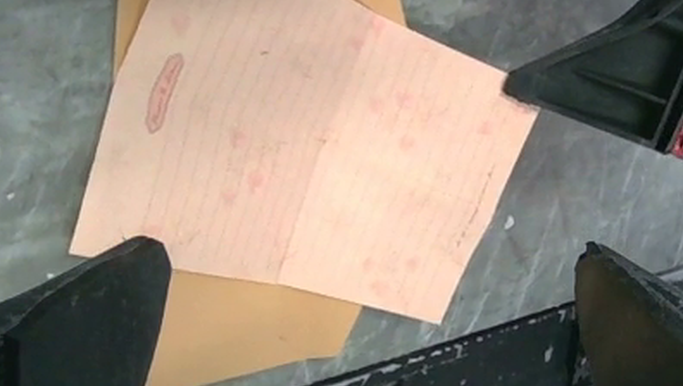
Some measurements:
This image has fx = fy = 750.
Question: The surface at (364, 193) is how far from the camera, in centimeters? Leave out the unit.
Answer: 38.9

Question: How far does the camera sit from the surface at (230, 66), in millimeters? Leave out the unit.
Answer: 325

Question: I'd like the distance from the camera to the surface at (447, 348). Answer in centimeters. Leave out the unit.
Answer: 47.6

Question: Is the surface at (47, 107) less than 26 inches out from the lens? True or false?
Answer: true

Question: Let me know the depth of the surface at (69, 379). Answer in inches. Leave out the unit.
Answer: 4.3

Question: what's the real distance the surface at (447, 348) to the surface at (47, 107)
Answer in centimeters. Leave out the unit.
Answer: 29.3

